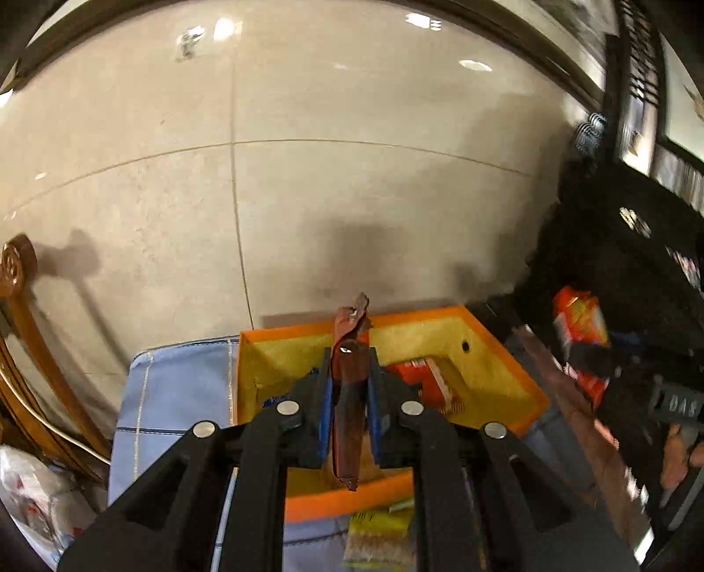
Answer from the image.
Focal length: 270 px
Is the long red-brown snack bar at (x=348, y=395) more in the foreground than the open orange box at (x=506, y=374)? Yes.
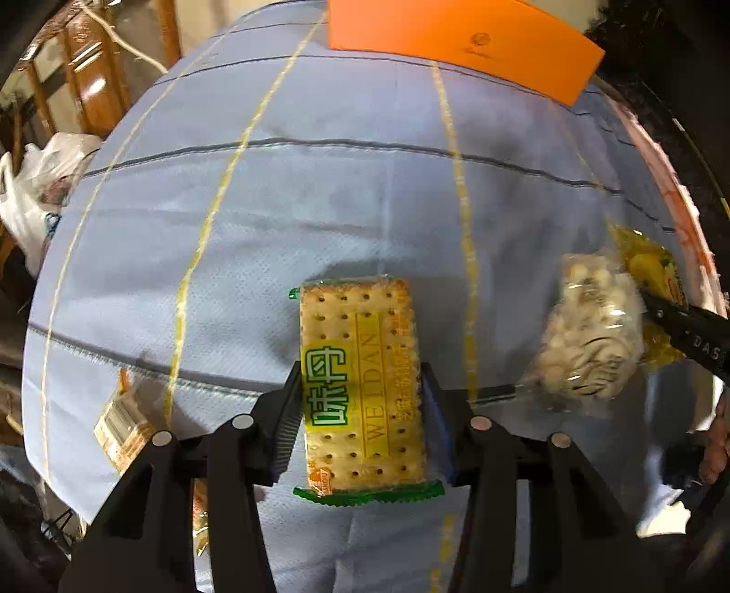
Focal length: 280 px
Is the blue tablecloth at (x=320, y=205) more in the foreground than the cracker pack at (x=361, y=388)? No.
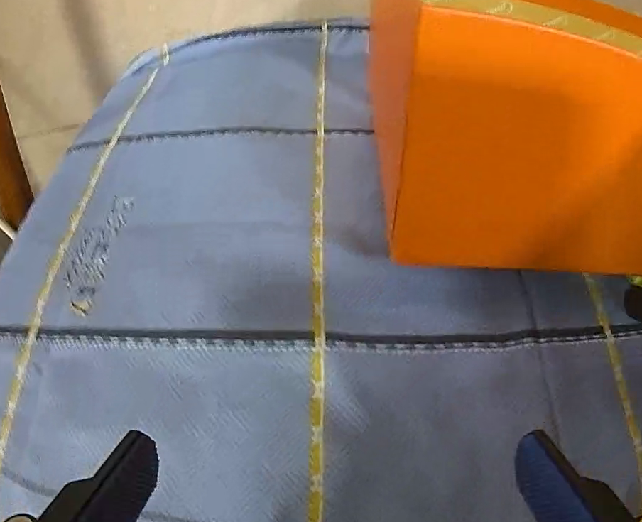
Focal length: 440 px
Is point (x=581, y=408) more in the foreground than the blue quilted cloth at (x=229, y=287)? Yes.
